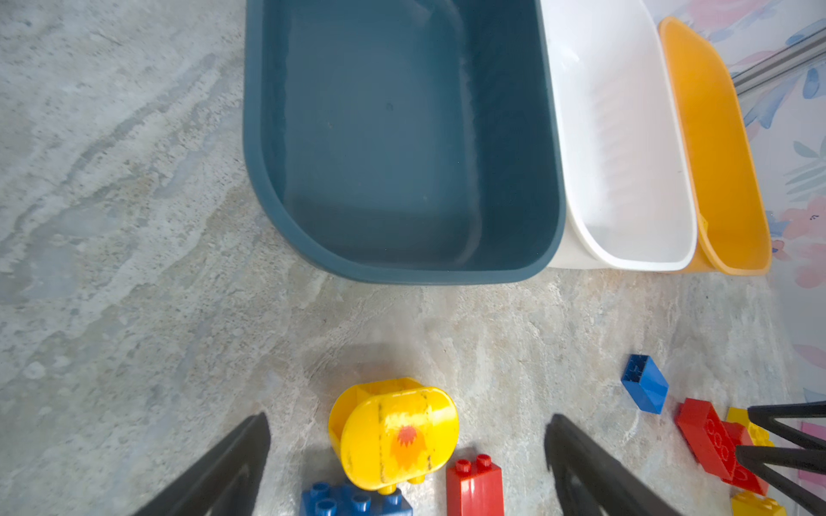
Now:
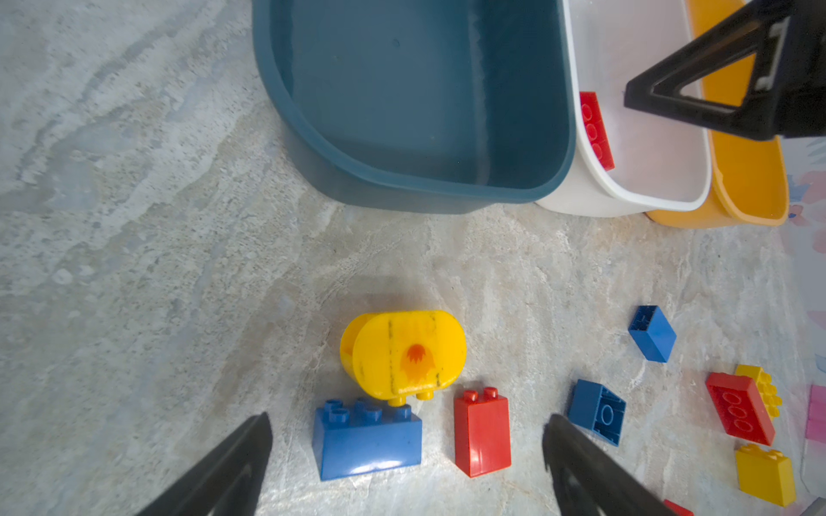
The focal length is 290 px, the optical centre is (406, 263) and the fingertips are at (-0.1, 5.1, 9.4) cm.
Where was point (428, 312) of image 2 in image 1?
[420, 390]
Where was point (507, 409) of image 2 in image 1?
[500, 477]
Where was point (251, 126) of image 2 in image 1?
[242, 198]
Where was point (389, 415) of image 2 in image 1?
[378, 503]
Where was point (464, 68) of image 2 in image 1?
[457, 128]
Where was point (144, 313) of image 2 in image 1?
[121, 403]
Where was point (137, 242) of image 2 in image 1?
[117, 327]
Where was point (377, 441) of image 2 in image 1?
out of view
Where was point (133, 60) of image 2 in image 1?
[122, 138]
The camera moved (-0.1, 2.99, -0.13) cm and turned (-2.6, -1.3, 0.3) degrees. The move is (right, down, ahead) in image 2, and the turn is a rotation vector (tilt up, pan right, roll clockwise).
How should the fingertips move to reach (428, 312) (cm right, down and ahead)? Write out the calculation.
Same point in image 1: (420, 390)
Lens distortion: small, but non-square pixels can throw off triangulation
Estimated depth: about 15.3 cm
Right of the camera: about 1.2 cm
Down from the camera: about 2.4 cm
Offset = (right, down, depth) - fingertips = (1.2, 2.4, 15.3) - (-0.1, 5.1, 9.4) = (1.3, -2.7, 5.9) cm
Between the fingers? no
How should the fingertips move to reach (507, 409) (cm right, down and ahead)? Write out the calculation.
Same point in image 1: (500, 477)
Lens distortion: small
Without the rotation = (500, 477) rotated by (2.6, 1.3, -0.3) degrees = (505, 458)
Parallax in y = 458 - 409 = 49 px
Pixels from centre = 458 - 263 = 195 px
Depth = (focal length * move down - pixels from centre * move ahead) / parallax = (290 * 2.99 - 195 * (-0.13)) / 49 = (867.1 - (-25.35)) / 49 = 892.45 / 49 = 18.2 cm
Right of the camera: about 6.3 cm
Down from the camera: about 8.5 cm
Offset = (right, down, depth) - fingertips = (6.3, 8.5, 18.2) - (-0.1, 5.1, 9.4) = (6.4, 3.4, 8.8) cm
Between the fingers? no
